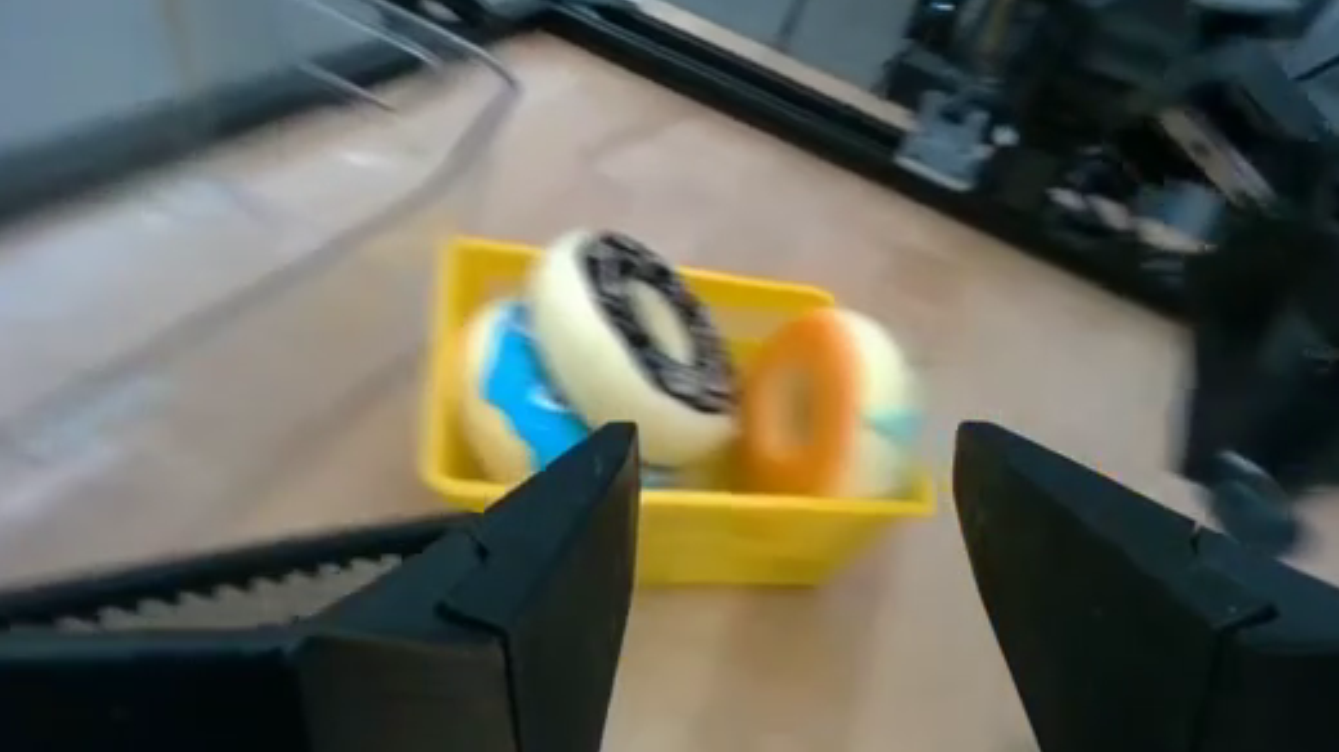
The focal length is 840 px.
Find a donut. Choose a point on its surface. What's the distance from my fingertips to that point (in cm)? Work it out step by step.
Where the fingertips would meet: at (795, 452), depth ≈ 11.0 cm
Donut: at (634, 348), depth ≈ 23.7 cm
Ahead = object depth - fingertip depth = 23.7 - 11.0 = 12.7 cm
Right of the fingertips ≈ -3.4 cm
Down from the fingertips ≈ -0.7 cm
Distance = √(ahead² + right² + down²) = √(12.7² + (-3.4)² + (-0.7)²) = 13.2 cm
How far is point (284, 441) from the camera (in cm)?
26.5
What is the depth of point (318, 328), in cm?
30.8
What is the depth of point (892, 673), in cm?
27.1
